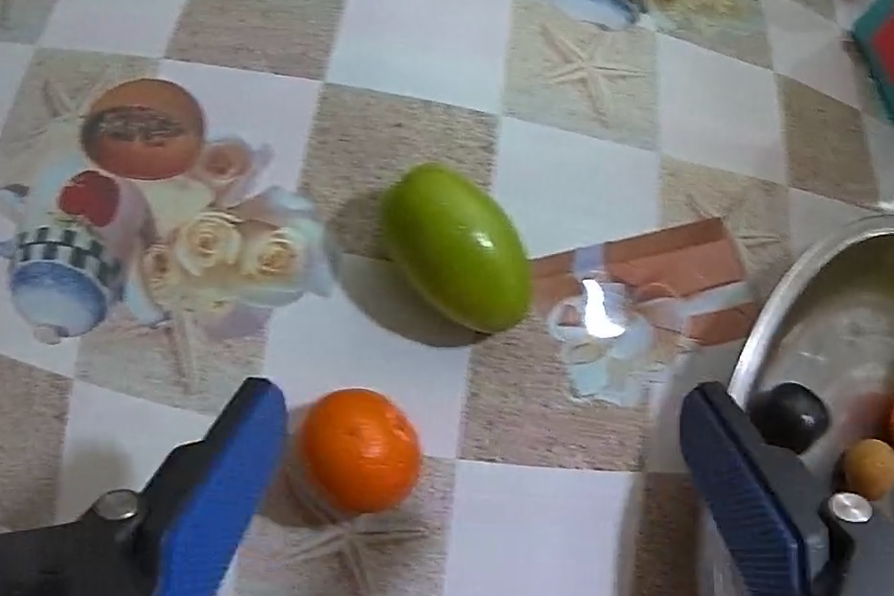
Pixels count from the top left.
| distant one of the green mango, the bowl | the bowl |
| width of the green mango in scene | 0.035m |
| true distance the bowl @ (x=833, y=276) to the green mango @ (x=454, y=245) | 0.154m |
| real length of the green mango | 0.056m |
